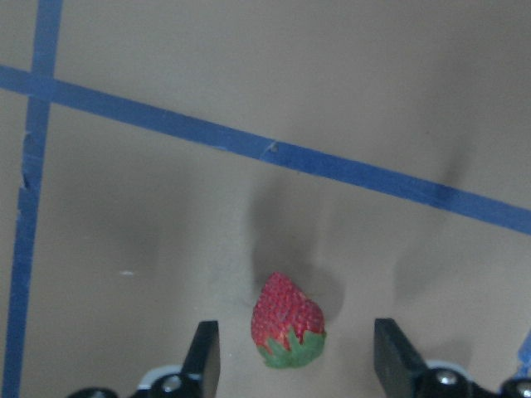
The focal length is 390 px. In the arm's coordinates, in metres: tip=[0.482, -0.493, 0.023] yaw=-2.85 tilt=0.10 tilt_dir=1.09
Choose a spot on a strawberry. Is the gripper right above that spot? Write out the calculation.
Strawberry: pixel (288, 333)
Where the gripper would land: (295, 338)
Gap right in the picture ≈ -0.003 m
Gap up in the picture ≈ 0.008 m
Picture right, in the arm's axes = (cos(yaw), sin(yaw)) = (cos(-2.85), sin(-2.85)) = (-0.958, -0.287)
Picture up, in the arm's axes = (-sin(yaw), cos(yaw)) = (0.287, -0.958)
Move = gap right × picture right + gap up × picture up = -0.003 × (-0.958, -0.287) + 0.008 × (0.287, -0.958) = (0.005, -0.007) m
Goal = tip + move = (0.482, -0.493) + (0.005, -0.007) = (0.487, -0.500) m
Distance to move = √(0.005² + (-0.007)²) = 0.009 m
Lined up (within 0.02 m)? 0.009 < 0.02, so yes
